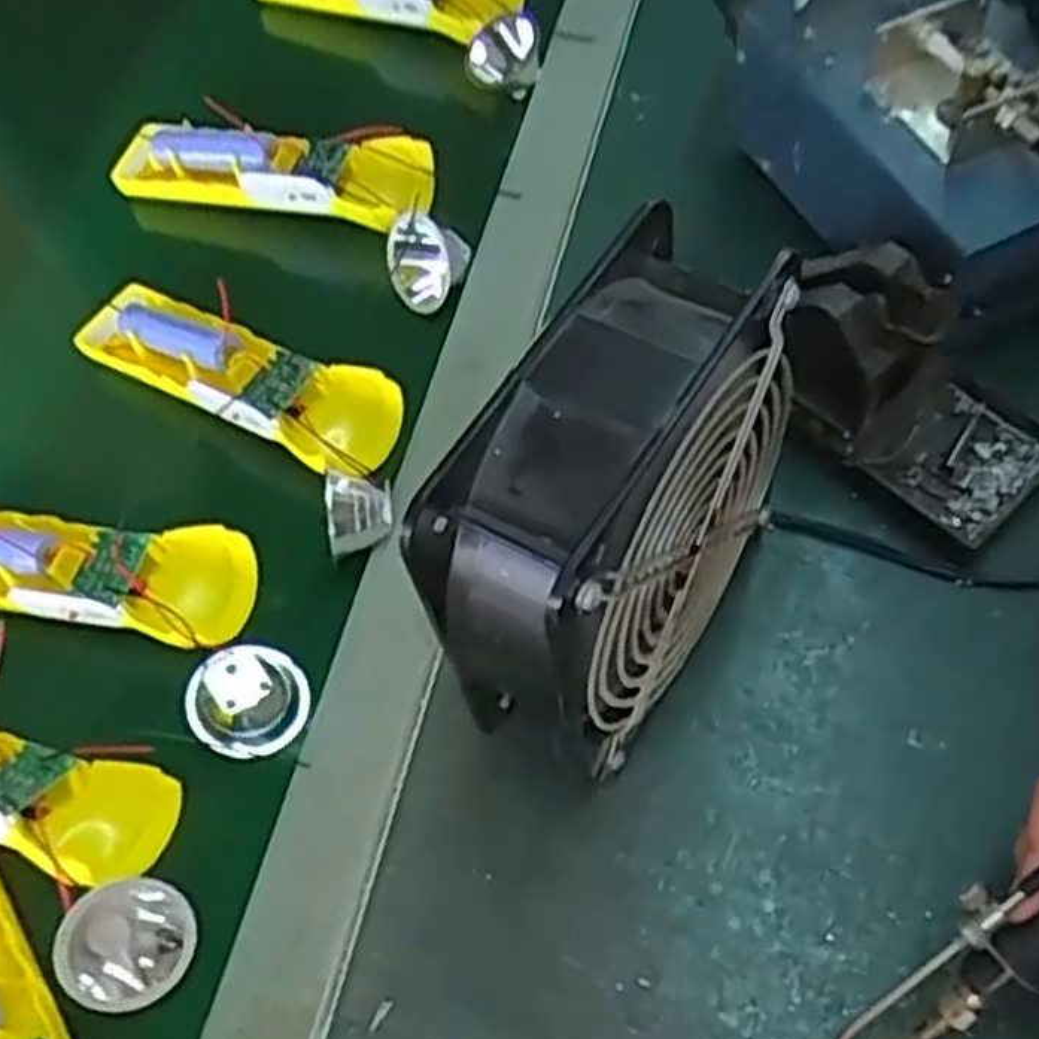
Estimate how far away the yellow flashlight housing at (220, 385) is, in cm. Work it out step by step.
Opposite edges: (83, 324), (398, 439)
True size ≈ 14.8 cm
Size in pixels = sqrt((398 - 83)^2 + (439 - 324)^2) = 335 px
Focal length ≈ 1080 px
Distance = focal length * true size / size in pixels = 1080 * 14.8 / 335 = 47.7 cm
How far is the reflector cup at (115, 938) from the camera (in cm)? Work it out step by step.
Opposite edges: (52, 946), (197, 946)
True size ≈ 5.0 cm
Size in pixels = 197 - 52 = 145 px
Distance = focal length * true size / size in pixels = 1080 * 5.0 / 145 = 37.2 cm
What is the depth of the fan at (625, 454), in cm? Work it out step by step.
Opposite edges: (791, 251), (490, 730)
True size ≈ 19.3 cm
Size in pixels = sqrt((791 - 490)^2 + (730 - 251)^2) = 566 px
Distance = focal length * true size / size in pixels = 1080 * 19.3 / 566 = 36.8 cm
